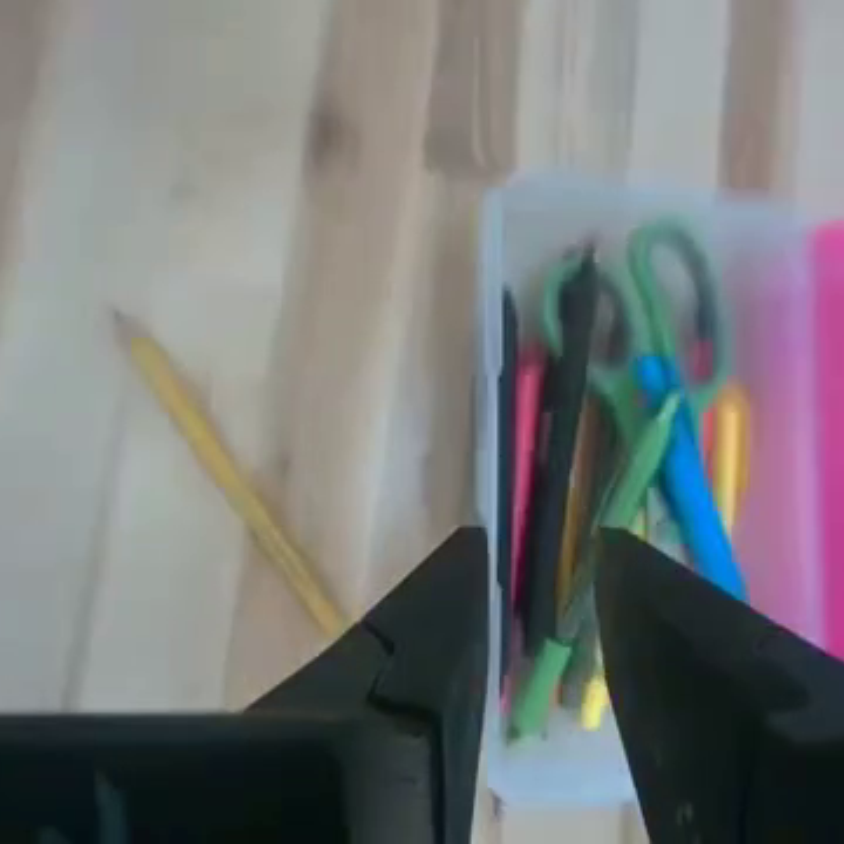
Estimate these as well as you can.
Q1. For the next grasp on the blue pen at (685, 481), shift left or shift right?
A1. Should be right.

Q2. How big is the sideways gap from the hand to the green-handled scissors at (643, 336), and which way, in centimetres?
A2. Looks like 5.3 cm to the right.

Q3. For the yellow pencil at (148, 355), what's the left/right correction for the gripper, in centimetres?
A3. It's 11.7 cm to the left.

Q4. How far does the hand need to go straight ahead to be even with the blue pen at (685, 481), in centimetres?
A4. Approximately 15.6 cm.

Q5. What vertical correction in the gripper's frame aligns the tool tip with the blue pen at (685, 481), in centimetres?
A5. You'd move 5.9 cm down.

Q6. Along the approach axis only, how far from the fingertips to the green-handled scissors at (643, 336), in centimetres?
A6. 18.0 cm along the approach axis.

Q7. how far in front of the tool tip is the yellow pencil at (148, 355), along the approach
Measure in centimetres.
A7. About 14.8 cm, forward only.

